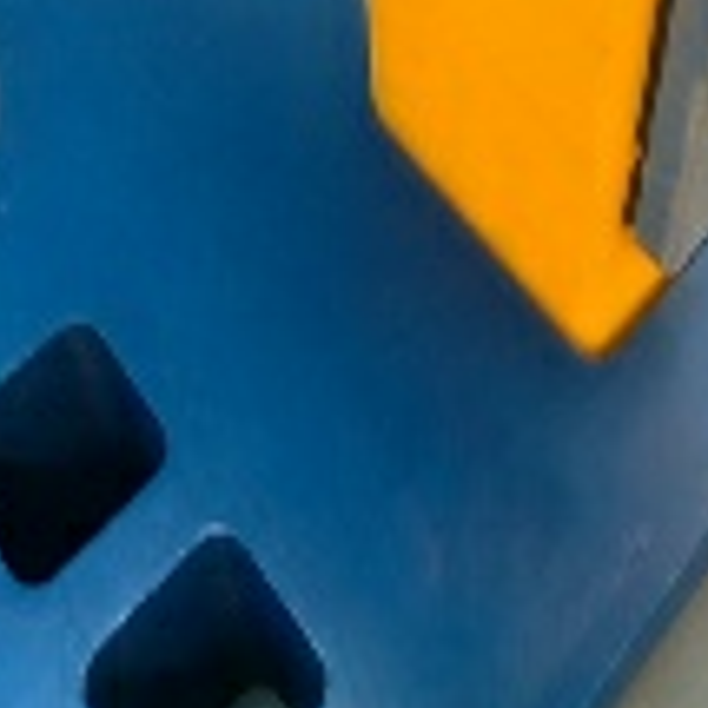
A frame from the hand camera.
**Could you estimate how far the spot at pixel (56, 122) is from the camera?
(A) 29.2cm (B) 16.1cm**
B

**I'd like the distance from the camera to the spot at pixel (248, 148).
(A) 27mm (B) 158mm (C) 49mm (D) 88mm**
B

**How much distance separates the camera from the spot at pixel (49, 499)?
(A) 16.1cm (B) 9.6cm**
A

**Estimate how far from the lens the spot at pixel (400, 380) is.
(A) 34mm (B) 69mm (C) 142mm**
C

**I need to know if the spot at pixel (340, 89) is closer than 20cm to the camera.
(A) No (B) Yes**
B

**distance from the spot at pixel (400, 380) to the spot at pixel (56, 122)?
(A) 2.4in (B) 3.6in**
A

